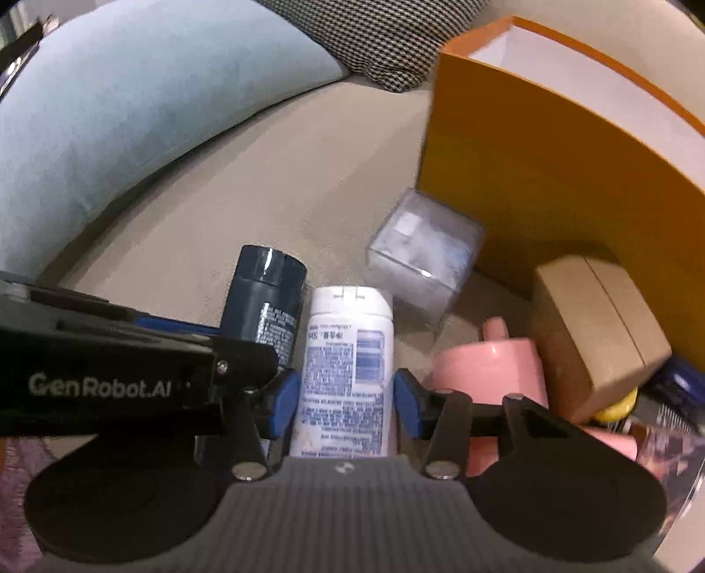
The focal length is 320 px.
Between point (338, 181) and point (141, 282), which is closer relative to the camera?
point (141, 282)

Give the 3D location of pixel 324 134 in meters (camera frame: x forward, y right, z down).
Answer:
(0.249, -0.018, -0.136)

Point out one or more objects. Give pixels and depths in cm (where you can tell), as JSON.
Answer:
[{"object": "clear plastic cube box", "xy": [422, 260]}, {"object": "pink cup", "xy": [489, 370]}, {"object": "white bottle", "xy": [345, 374], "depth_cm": 12.2}, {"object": "dark blue bottle", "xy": [266, 304], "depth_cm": 14.3}, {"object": "brown cardboard box", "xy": [594, 330], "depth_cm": 9.2}]

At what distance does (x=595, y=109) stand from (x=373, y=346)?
0.914 feet

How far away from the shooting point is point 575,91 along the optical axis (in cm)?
18.4

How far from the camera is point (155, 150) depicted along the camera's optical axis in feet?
0.616

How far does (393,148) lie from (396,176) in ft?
0.116

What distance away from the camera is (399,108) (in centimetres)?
27.1

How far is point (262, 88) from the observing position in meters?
0.233

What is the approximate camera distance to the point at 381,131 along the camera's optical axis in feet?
0.829

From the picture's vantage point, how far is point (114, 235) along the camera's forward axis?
197 mm

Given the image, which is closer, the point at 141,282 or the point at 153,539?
the point at 153,539

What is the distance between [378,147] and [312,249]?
115 mm

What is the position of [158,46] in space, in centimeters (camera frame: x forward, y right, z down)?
(16.5, -14.5, -19.5)

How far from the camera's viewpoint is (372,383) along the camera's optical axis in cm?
12.1

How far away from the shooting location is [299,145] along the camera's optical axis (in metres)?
0.241

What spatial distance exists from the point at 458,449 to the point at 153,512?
63 mm

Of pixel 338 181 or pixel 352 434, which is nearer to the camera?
pixel 352 434
